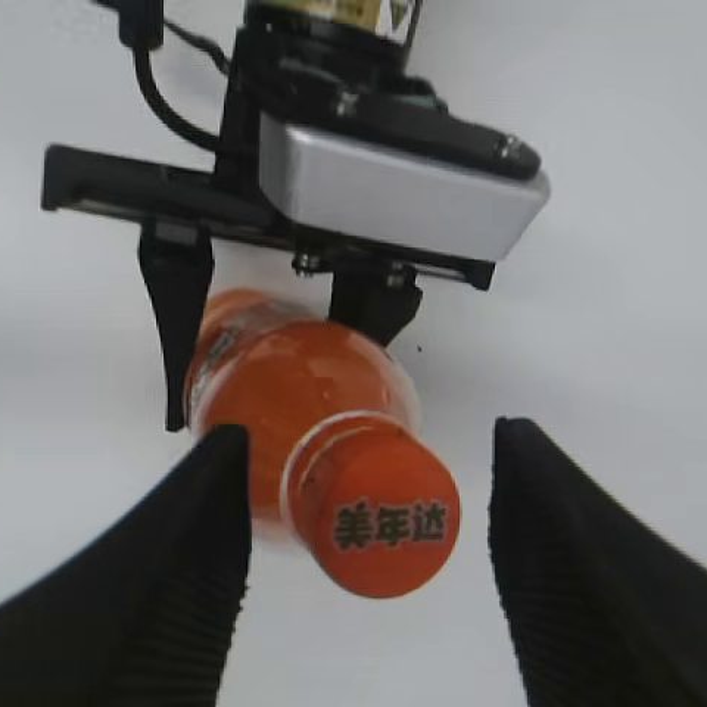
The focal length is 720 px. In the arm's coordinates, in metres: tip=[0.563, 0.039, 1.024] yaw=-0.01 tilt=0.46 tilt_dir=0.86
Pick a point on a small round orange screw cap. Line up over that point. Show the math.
Small round orange screw cap: pixel (389, 519)
Going straight down, the gripper lands at: (349, 455)
Gap right in the image: about 0.007 m
Gap up in the image: about -0.012 m
Image right, in the arm's axes = (cos(yaw), sin(yaw)) = (cos(-0.01), sin(-0.01)) = (1.000, -0.010)
Image up, in the arm's axes = (-sin(yaw), cos(yaw)) = (0.010, 1.000)
Move = gap right * image right + gap up * image up = 0.007 * (1.000, -0.010) + (-0.012) * (0.010, 1.000) = (0.007, -0.012) m
Goal = tip + move = (0.563, 0.039) + (0.007, -0.012) = (0.570, 0.027) m
Length of the move = sqrt(0.007^2 + (-0.012)^2) = 0.014 m
Already lined up (within 0.02 m)? 0.014 < 0.02, so yes
